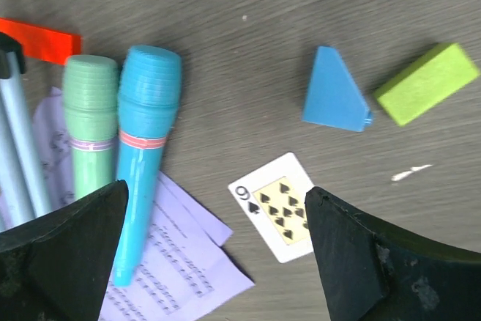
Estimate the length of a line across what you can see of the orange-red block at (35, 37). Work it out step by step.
Real size ≈ 2.6 cm
Edges: (31, 57), (38, 26)
Size in the image = √((38 - 31)² + (57 - 26)²) = 32 px
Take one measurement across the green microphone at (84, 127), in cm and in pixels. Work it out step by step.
Real size ≈ 3.9 cm
Edges: (67, 127), (116, 127)
Size in the image = 116 - 67 = 49 px
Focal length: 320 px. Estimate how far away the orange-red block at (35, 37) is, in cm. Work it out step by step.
Depth = focal length · real size / size in the image = 320 · 2.6 / 32 = 26.0 cm
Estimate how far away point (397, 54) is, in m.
0.209
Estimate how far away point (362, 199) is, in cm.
24.8
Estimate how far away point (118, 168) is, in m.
0.261
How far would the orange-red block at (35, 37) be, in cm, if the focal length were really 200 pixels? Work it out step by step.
Depth = focal length · real size / size in the image = 200 · 2.6 / 32 = 16.2 cm
